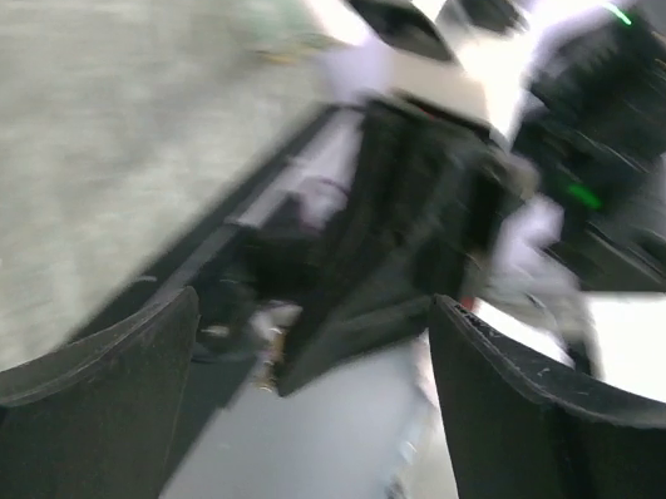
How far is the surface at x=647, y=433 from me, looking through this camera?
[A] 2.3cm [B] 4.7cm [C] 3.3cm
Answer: [B]
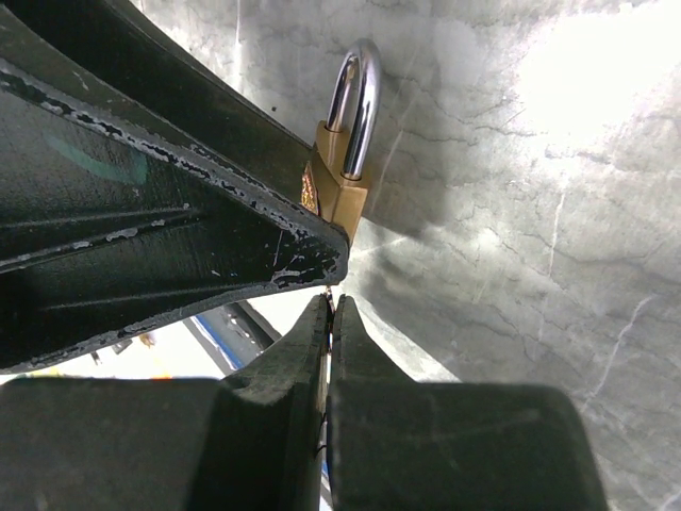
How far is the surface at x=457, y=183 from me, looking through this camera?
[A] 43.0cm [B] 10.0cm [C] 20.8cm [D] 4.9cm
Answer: [B]
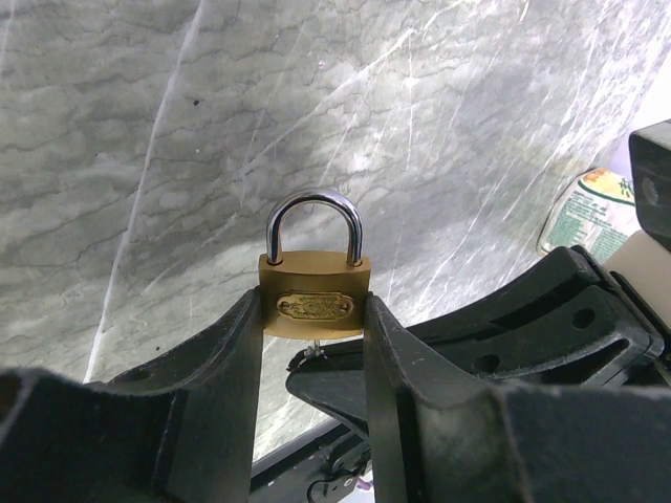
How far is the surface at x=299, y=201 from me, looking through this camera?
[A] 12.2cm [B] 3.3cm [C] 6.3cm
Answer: [A]
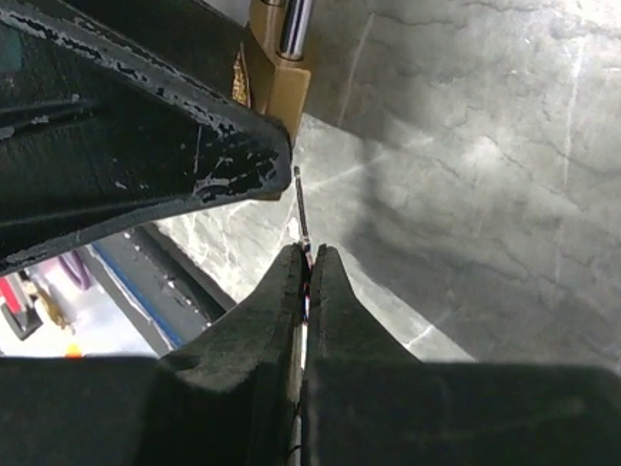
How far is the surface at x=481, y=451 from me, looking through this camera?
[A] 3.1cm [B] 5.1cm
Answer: [A]
